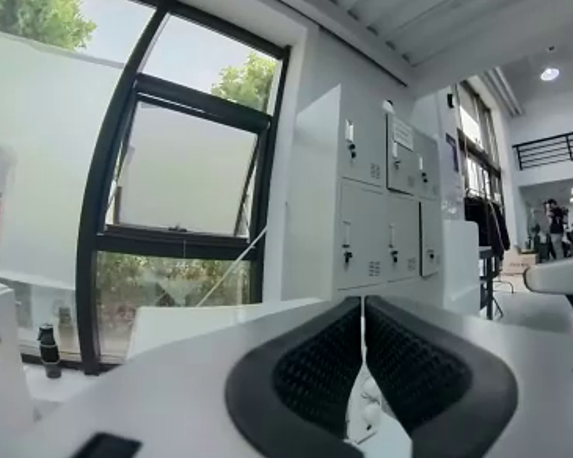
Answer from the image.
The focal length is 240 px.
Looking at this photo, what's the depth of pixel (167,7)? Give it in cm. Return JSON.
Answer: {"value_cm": 119.1}
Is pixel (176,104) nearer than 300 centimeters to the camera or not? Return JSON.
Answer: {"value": true}
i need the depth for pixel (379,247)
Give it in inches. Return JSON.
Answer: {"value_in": 40.0}
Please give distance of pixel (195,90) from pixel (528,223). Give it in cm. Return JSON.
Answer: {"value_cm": 721.0}
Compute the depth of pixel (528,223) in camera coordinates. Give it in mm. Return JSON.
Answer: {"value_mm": 4056}
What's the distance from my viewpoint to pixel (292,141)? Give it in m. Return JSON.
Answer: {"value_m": 1.302}
